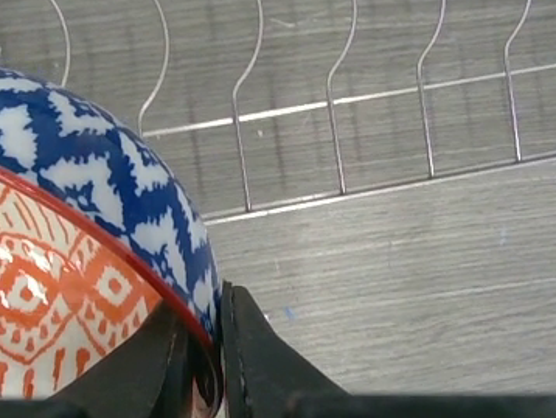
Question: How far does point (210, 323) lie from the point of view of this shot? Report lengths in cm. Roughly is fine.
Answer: Along the camera's viewing axis, point (210, 323) is 12 cm out.

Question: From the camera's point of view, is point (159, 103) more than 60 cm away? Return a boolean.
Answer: False

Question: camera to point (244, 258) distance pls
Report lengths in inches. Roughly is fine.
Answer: In this image, the depth of point (244, 258) is roughly 11 in.

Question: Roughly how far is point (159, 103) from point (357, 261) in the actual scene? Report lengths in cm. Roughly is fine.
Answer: The distance of point (159, 103) from point (357, 261) is about 12 cm.

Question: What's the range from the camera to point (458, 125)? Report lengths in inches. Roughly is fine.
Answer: Measured from the camera, point (458, 125) is 12 in away.

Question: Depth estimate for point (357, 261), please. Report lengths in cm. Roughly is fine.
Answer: From the viewpoint of this photo, point (357, 261) is 30 cm away.

